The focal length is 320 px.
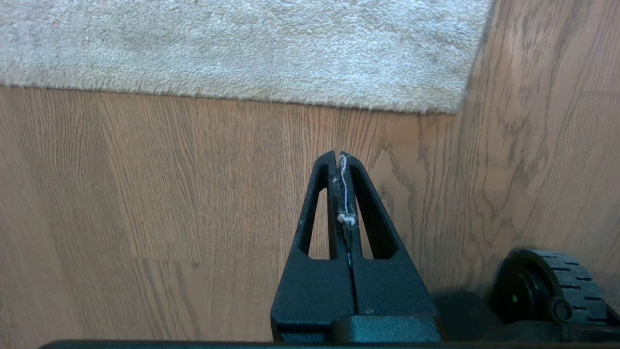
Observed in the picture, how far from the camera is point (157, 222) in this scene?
50.6 centimetres

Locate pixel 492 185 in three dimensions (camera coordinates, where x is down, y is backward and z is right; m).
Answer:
(0.007, -0.456, 0.269)

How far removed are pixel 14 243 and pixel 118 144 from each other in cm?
30.9

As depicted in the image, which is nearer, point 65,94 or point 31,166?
point 65,94

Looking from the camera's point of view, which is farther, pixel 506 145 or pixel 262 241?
pixel 262 241

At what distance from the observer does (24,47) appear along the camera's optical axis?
0.397 meters

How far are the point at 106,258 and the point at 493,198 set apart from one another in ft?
2.130

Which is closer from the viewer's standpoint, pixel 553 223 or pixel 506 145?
pixel 506 145

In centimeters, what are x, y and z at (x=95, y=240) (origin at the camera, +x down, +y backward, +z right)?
(10.3, -53.5, -36.9)

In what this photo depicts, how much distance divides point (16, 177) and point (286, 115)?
44.9 cm

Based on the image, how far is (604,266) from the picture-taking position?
502 millimetres

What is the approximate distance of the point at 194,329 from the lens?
60.6 centimetres

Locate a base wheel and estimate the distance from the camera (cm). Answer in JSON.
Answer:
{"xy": [547, 286], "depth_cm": 41.6}

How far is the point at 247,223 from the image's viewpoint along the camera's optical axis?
499 mm

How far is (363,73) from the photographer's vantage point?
381mm

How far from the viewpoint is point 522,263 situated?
459mm

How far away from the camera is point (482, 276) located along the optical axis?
523 mm

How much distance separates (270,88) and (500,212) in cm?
38.7
